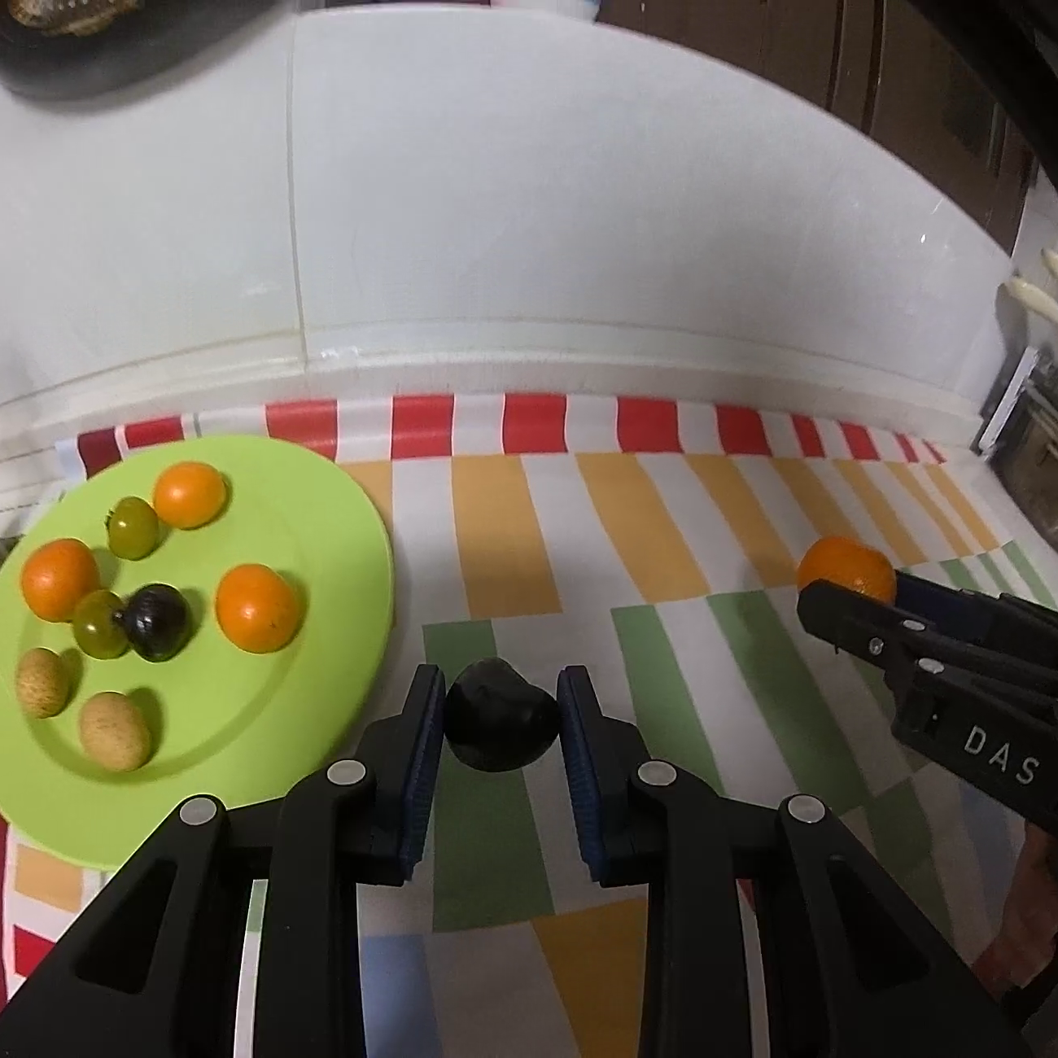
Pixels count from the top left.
### The dark plum or the green plate, which one's closer? Tell me briefly.
The dark plum, it seems.

### How broad is the dark plum (inches)? Tell me briefly.
1.1 inches wide.

### Which is closest to the camera between the orange and the striped cloth? Tell me briefly.
The nearer one is the orange.

### Between the orange at (845,566) and the dark plum at (500,727), what's the distance (inches)? Tell me briefly.
That's roughly 5.2 inches.

